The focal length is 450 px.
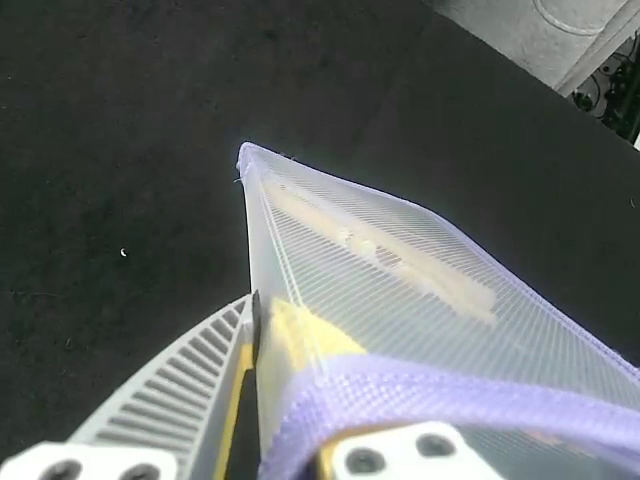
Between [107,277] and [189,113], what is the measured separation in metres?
0.109

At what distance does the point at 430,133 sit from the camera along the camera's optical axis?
12.02 inches

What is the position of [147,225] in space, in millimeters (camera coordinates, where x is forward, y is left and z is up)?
(265, 94, 5)

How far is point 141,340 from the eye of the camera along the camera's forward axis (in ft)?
0.834

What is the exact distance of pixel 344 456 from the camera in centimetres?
7.3

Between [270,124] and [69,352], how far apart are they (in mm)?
175

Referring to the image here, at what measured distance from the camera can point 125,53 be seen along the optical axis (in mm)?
279

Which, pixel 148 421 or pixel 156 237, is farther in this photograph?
pixel 156 237

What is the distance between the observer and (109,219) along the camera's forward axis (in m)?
0.263

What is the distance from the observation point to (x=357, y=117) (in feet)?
0.977

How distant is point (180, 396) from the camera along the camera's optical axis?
9.1 cm

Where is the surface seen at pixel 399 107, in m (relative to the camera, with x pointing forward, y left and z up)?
(0.304, -0.060, 0.084)

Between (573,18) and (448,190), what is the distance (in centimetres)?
21.0

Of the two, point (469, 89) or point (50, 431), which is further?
point (469, 89)

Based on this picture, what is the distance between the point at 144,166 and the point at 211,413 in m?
0.211

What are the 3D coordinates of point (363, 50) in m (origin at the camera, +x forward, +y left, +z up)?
(0.305, -0.036, 0.123)

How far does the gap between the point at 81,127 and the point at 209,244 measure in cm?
10.2

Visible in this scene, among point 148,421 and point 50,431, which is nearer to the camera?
point 148,421

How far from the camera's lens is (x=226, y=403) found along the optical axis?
0.326 ft

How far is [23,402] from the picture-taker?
24.5cm

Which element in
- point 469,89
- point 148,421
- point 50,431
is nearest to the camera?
point 148,421

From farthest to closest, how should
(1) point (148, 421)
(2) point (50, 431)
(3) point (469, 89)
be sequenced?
(3) point (469, 89)
(2) point (50, 431)
(1) point (148, 421)
